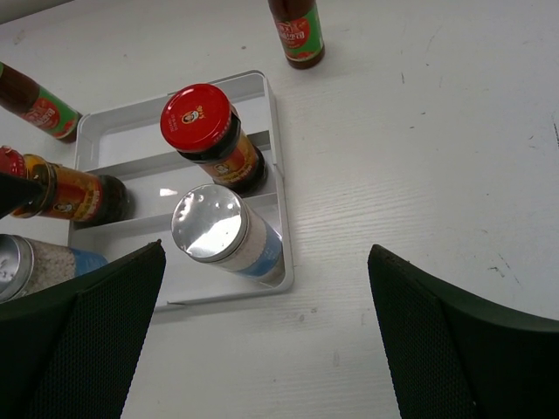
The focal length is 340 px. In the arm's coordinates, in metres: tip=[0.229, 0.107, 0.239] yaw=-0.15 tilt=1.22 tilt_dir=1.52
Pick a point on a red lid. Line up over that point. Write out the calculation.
Red lid: at (195, 122)
Going straight down, the gripper lands at: (331, 297)
Error right in the image: about -0.092 m
Error up in the image: about 0.136 m
Image right, in the arm's axes = (cos(yaw), sin(yaw)) = (cos(-0.15), sin(-0.15)) = (0.989, -0.149)
Image up, in the arm's axes = (-sin(yaw), cos(yaw)) = (0.149, 0.989)
Move = error right * image right + error up * image up = -0.092 * (0.989, -0.149) + 0.136 * (0.149, 0.989) = (-0.071, 0.148) m
New position = tip + move = (0.229, 0.107) + (-0.071, 0.148) = (0.158, 0.255) m
Length of the move = sqrt((-0.071)^2 + 0.148^2) = 0.164 m
Lined up before moving (within 0.02 m)? 0.164 >= 0.02, so no
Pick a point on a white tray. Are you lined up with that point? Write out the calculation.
White tray: at (120, 143)
Going straight down, the gripper lands at: (331, 297)
Error right in the image: about -0.287 m
Error up in the image: about 0.215 m
Image right, in the arm's axes = (cos(yaw), sin(yaw)) = (cos(-0.15), sin(-0.15)) = (0.989, -0.149)
Image up, in the arm's axes = (-sin(yaw), cos(yaw)) = (0.149, 0.989)
Move = error right * image right + error up * image up = -0.287 * (0.989, -0.149) + 0.215 * (0.149, 0.989) = (-0.252, 0.255) m
New position = tip + move = (0.229, 0.107) + (-0.252, 0.255) = (-0.023, 0.362) m
Length of the move = sqrt((-0.252)^2 + 0.255^2) = 0.359 m
Lined up (within 0.02 m)? 0.359 >= 0.02, so no
